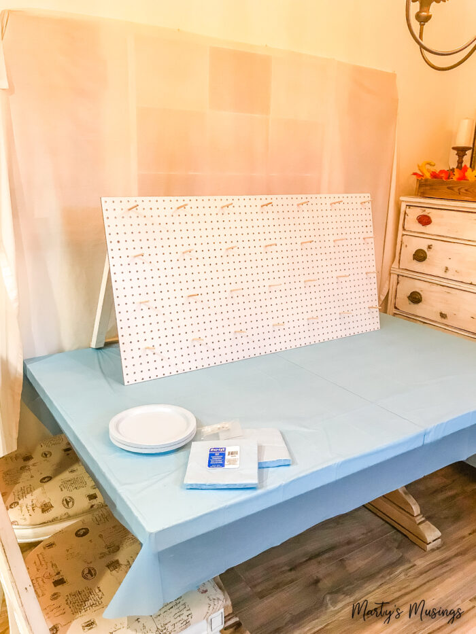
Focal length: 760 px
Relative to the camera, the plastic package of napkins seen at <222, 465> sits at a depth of 2.0 m.
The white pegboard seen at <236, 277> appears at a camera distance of 2.7 m.
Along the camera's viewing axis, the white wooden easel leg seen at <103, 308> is 2.6 m out.
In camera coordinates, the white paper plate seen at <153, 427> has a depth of 2.2 m.
